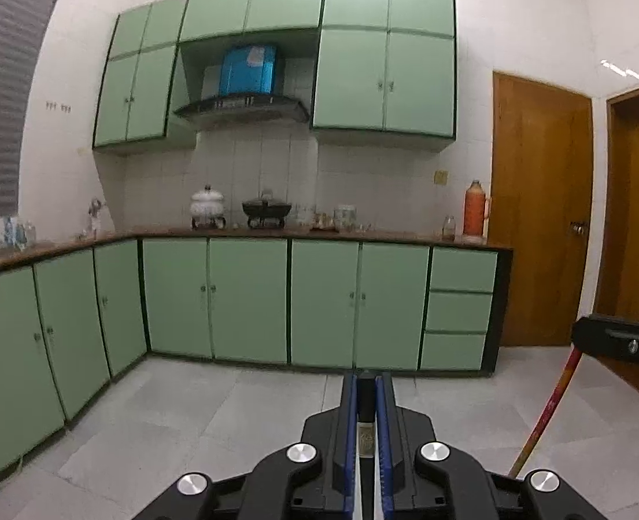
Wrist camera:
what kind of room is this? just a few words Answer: a home kitchen
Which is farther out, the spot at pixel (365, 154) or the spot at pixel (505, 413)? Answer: spot at pixel (365, 154)
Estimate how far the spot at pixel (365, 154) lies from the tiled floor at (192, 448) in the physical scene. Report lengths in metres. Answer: 1.93
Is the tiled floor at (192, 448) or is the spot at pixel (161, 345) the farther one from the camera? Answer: spot at pixel (161, 345)
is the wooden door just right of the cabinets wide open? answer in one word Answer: no
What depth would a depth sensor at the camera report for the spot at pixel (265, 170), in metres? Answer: 2.32
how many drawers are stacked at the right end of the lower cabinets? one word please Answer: three
